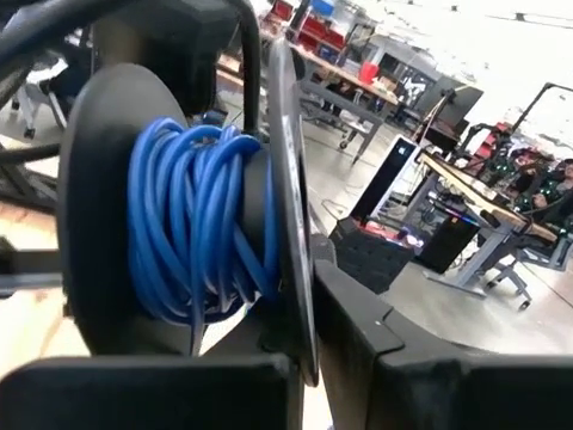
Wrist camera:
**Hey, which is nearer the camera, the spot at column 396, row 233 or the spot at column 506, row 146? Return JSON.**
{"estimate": "spot at column 396, row 233"}

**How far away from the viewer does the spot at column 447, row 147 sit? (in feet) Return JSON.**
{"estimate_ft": 11.9}

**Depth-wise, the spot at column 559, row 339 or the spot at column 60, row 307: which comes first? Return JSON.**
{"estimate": "spot at column 60, row 307"}

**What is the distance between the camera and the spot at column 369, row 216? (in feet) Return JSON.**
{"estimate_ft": 8.2}

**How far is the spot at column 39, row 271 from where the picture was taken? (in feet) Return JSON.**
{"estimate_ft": 0.5}

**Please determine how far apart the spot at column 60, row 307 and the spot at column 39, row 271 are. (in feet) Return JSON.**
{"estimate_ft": 1.0}

